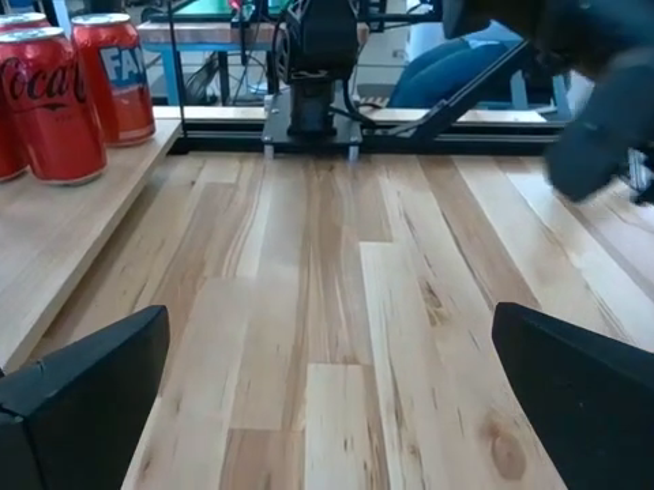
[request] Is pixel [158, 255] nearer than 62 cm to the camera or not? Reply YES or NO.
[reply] YES
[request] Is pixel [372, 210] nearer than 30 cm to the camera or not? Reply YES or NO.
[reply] NO
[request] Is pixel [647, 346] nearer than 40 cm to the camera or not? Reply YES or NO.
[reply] YES
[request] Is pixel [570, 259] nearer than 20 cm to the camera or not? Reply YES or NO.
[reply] NO
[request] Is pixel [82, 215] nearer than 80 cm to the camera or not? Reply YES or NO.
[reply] YES
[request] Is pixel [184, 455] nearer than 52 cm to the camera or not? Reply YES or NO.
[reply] YES
